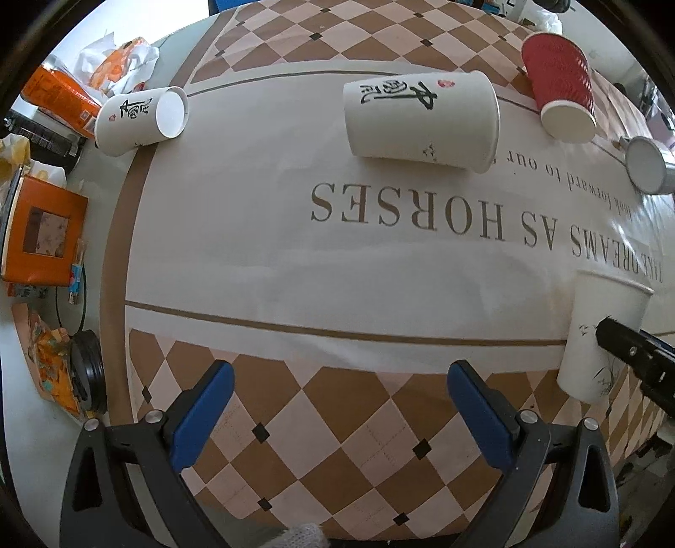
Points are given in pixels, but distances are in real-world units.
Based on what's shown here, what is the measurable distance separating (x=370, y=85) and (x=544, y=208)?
0.552 ft

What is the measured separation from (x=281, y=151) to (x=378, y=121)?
0.09 meters

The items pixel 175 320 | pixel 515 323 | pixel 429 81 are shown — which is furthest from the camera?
pixel 175 320

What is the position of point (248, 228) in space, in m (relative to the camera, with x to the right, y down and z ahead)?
(-0.066, -0.042, 0.178)

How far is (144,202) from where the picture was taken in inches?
7.47

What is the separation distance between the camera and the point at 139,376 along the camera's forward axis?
0.18m

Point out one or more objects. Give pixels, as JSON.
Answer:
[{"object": "black lid", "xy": [86, 375]}, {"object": "red ribbed cup", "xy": [561, 97]}]

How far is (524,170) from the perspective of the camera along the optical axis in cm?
16.3

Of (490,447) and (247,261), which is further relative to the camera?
(247,261)

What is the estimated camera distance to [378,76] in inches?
6.99

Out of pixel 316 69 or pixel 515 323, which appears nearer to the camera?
pixel 515 323

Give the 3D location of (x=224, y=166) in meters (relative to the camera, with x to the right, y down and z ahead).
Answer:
(-0.095, -0.099, 0.183)

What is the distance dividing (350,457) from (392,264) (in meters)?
0.14

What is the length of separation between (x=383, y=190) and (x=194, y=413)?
170 mm

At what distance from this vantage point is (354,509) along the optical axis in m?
0.16

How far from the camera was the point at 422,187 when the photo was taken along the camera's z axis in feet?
0.56

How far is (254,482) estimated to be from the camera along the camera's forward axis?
16.7cm

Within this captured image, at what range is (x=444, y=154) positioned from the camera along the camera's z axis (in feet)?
0.44
